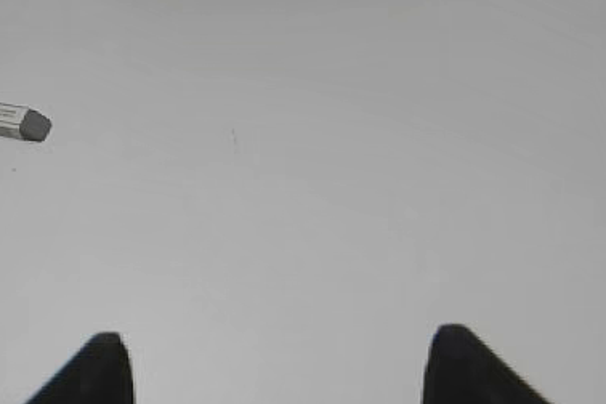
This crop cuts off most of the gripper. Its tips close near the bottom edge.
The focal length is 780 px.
How far away along the pointing direction is the grey-tipped white rectangular eraser at (13, 121) from the gripper fingertips? No need to be exact.
Answer: 13 inches ahead.
Left/right offset of the grey-tipped white rectangular eraser at (13, 121) with respect to the end effector? No need to be exact.
Answer: 6 inches left, approximately.
